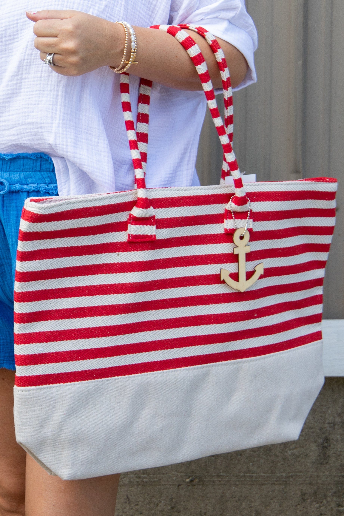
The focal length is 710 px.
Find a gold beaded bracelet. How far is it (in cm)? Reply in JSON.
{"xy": [133, 49], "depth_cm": 101.9}
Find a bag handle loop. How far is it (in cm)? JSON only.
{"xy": [140, 140], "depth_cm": 108.3}
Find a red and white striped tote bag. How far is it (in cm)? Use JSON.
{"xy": [169, 310], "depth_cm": 106.8}
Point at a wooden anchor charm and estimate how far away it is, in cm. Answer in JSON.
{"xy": [242, 263], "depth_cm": 109.3}
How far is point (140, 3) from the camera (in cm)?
107.1
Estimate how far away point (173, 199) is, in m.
1.046
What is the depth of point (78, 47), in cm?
97.3
